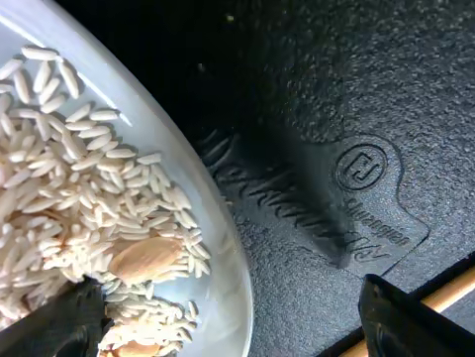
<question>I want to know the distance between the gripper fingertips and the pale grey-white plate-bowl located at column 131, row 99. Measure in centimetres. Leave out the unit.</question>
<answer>6.1</answer>
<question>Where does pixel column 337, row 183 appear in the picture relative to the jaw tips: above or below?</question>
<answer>Above</answer>
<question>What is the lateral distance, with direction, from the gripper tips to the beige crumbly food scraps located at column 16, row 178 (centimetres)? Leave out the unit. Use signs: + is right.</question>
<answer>-4.9</answer>
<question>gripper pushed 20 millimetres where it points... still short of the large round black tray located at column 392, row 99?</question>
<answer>No</answer>
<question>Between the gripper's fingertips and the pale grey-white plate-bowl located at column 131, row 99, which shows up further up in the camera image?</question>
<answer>The pale grey-white plate-bowl located at column 131, row 99</answer>
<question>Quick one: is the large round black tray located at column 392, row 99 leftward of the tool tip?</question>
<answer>No</answer>
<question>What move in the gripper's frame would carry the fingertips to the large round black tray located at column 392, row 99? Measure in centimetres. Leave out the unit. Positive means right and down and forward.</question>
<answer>[4.0, -5.5, 0.8]</answer>
